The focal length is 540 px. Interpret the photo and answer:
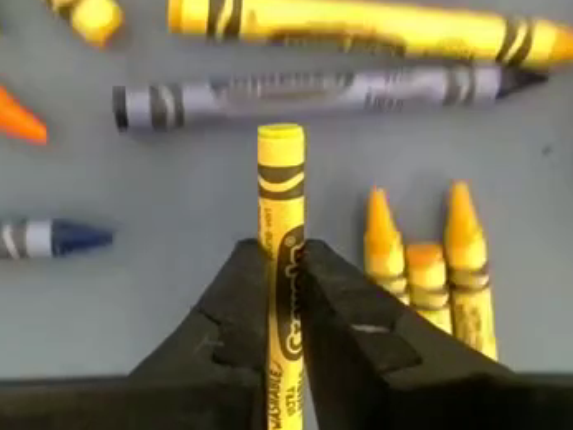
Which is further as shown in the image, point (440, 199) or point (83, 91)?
point (440, 199)

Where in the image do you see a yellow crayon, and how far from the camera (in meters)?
(279, 202), 0.099 meters

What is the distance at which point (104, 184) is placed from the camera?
0.11 m

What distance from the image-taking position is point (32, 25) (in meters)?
0.10

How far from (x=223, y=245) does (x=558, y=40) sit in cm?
8.2

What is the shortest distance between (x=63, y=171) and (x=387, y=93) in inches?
2.70

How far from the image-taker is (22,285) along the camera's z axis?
0.369 feet

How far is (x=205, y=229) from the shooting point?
117 mm

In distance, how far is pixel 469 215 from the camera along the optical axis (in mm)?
124

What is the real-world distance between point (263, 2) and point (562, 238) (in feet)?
0.30

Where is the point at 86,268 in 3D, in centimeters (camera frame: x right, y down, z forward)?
(-4.4, 1.2, 11.4)

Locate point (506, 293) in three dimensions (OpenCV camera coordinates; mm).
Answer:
(52, 19, 136)

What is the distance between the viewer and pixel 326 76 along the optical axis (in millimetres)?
109

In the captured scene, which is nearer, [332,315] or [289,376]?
[332,315]

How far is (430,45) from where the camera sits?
0.11m

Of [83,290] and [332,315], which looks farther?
[83,290]

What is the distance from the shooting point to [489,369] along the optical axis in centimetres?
6.4

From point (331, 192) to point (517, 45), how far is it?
48 millimetres
